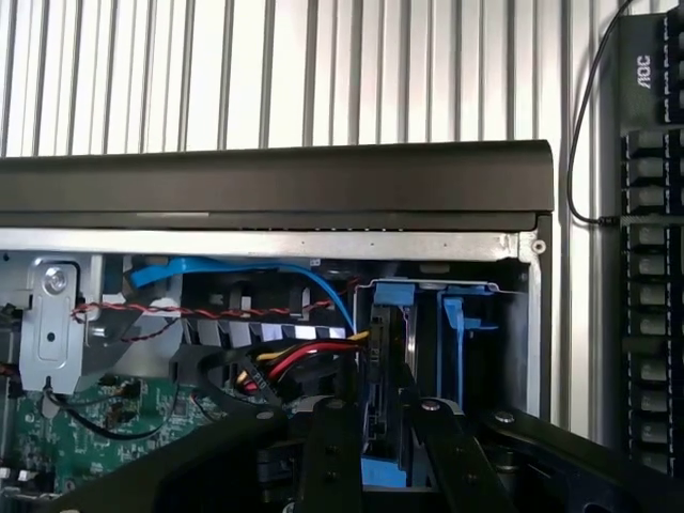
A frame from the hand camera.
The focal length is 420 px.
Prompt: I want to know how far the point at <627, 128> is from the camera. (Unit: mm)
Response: 290 mm

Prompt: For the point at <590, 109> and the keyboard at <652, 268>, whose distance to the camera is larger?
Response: the point at <590, 109>

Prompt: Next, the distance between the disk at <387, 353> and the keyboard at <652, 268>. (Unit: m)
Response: 0.202 m

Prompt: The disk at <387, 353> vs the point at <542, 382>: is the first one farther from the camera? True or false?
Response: true

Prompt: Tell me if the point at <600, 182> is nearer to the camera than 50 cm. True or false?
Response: true

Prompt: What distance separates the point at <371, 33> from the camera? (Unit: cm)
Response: 35.6 cm

